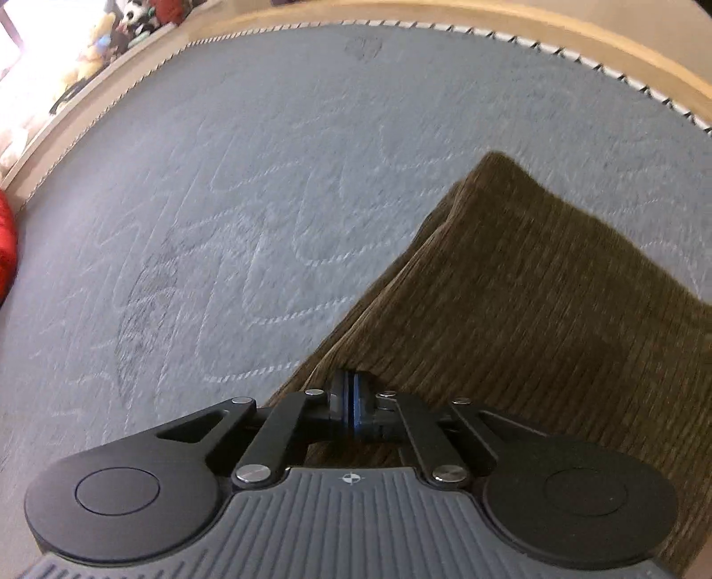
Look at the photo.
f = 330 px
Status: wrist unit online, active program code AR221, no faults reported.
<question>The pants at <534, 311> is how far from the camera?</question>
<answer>roughly 13.0 cm</answer>
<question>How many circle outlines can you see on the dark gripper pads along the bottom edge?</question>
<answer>Two circles</answer>
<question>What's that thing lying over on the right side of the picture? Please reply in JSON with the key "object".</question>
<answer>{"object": "folded brown cloth item"}</answer>
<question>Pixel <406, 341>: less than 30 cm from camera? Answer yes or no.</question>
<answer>yes</answer>
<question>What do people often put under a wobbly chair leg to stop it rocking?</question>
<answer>A folded piece of paper</answer>
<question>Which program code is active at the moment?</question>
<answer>AR221</answer>
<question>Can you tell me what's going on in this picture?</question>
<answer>A dark gripper is positioned by a folded brown cloth item on a grey, faintly patterned surface with a curved pale wood-coloured rim, and some toys are partly visible at the top left.</answer>
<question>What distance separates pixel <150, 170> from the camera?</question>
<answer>roughly 39.1 cm</answer>
